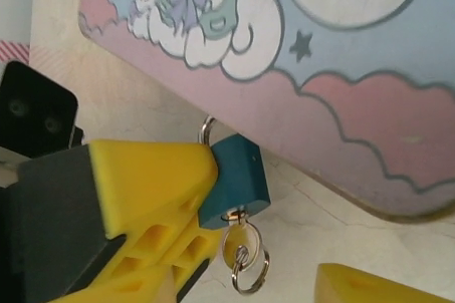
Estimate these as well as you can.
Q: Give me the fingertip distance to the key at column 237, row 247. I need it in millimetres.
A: 27 millimetres.
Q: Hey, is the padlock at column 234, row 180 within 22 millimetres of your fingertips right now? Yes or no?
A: No.
